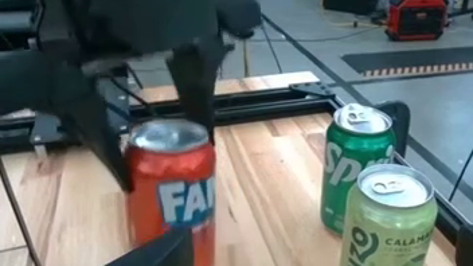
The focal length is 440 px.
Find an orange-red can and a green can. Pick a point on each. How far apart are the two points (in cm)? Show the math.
Orange-red can: pixel (168, 151), depth ≈ 28.4 cm
Green can: pixel (393, 203), depth ≈ 29.7 cm
Difference across the image ≈ 15.3 cm
Depth difference = 29.7 - 28.4 = 1.3 cm
Straight-line distance = √(difference across the image² + depth difference²) = √(15.3² + 1.3²) = 15.4 cm
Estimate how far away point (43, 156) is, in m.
0.56
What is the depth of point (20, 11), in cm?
95.4
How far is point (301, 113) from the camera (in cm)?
68.9
